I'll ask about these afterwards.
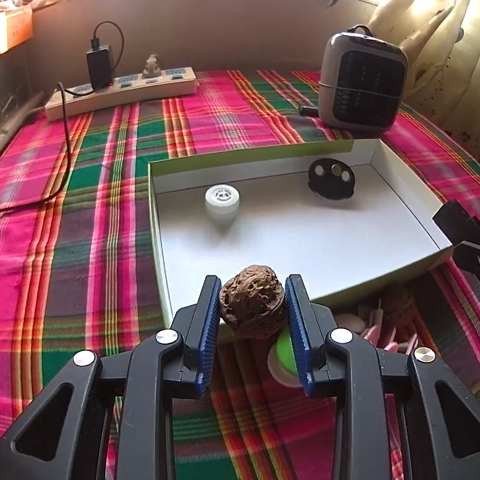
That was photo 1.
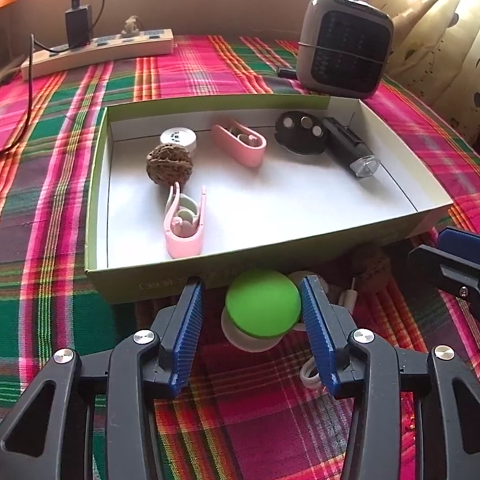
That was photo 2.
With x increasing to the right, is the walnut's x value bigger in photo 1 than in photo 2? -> yes
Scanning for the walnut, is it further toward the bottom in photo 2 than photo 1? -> no
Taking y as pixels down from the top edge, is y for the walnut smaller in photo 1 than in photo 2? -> no
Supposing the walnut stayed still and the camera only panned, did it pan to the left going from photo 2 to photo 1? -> yes
